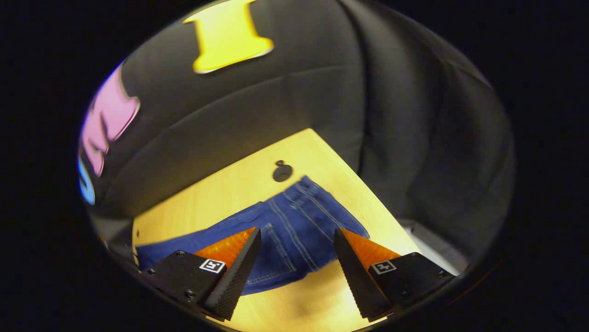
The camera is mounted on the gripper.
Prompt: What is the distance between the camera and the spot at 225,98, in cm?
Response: roughly 25.0 centimetres

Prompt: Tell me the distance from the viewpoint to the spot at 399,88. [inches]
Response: roughly 10.6 inches

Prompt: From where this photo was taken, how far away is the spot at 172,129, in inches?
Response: roughly 9.0 inches

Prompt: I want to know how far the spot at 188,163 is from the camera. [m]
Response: roughly 0.298 metres

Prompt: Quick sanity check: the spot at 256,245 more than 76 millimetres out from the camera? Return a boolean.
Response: true

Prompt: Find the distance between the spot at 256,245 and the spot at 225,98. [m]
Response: roughly 0.301 metres

